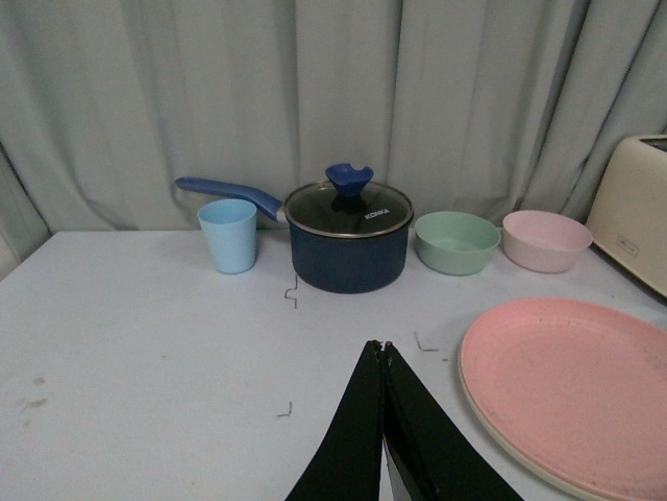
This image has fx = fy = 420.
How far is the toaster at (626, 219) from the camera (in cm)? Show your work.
Real size: about 18.0 cm
Edges: (626, 139), (626, 268)
Size in the image = 268 - 139 = 129 px
Distance = focal length * real size / size in the image = 420 * 18.0 / 129 = 58.6 cm
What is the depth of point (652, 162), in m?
0.53
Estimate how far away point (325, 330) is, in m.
0.48
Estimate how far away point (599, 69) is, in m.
0.53
